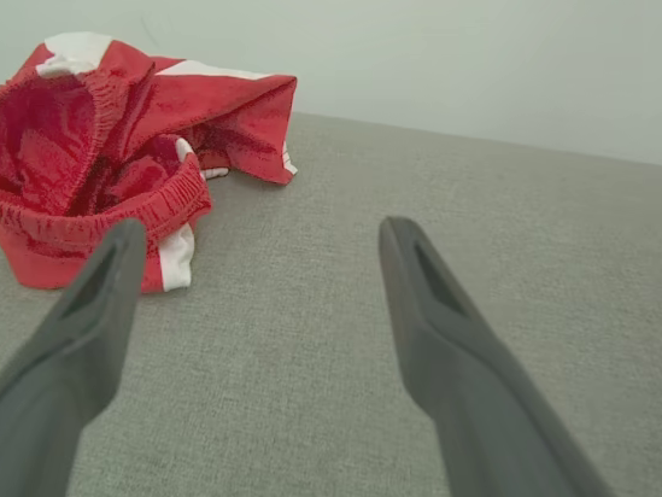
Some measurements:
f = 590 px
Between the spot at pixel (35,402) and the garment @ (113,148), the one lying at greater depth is the garment @ (113,148).
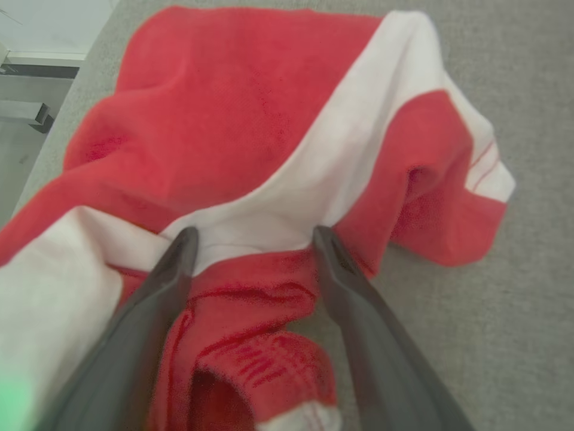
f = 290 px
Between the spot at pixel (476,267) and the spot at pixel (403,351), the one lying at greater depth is the spot at pixel (476,267).
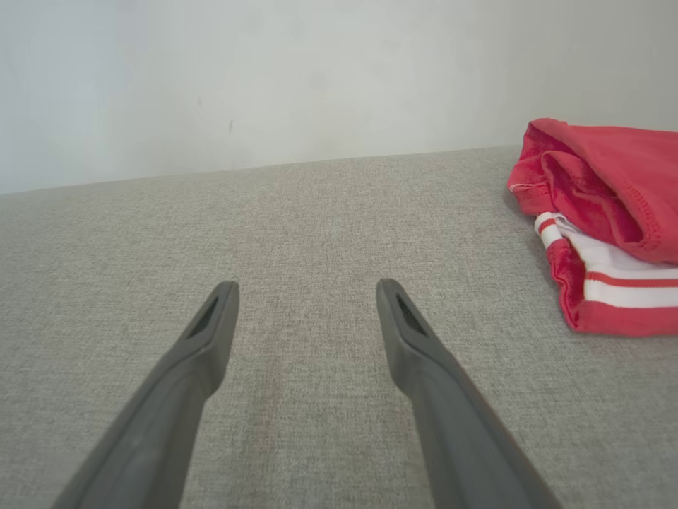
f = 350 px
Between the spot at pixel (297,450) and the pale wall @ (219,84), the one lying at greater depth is the pale wall @ (219,84).
